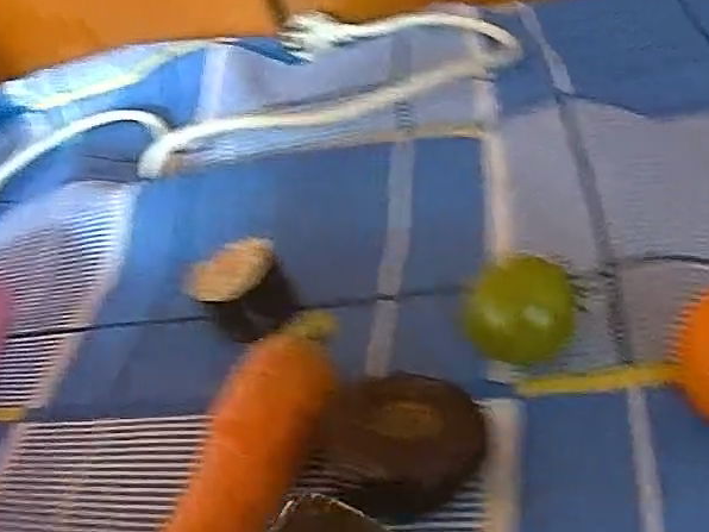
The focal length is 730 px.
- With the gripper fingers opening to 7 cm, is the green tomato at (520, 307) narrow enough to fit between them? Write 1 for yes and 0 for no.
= 1
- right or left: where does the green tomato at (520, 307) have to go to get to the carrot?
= left
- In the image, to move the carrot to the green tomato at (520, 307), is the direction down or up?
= up
